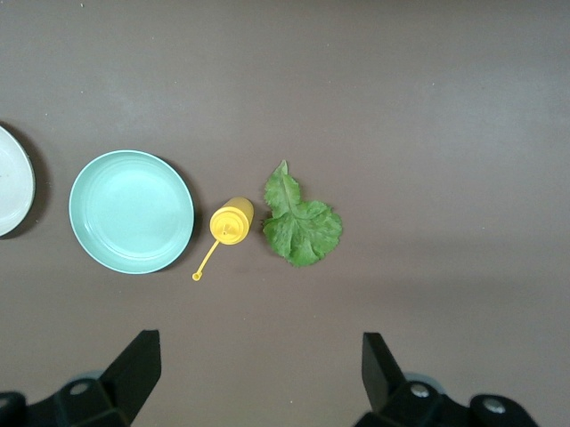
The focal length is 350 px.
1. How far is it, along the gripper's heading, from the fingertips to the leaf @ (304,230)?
around 39 centimeters
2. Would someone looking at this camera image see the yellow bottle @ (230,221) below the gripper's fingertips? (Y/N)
N
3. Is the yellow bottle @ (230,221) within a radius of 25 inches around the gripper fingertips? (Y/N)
Y
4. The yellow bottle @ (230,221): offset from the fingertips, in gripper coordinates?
5 centimeters left, 2 centimeters up, 25 centimeters forward
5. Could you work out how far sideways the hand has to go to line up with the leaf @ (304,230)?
4 centimeters right
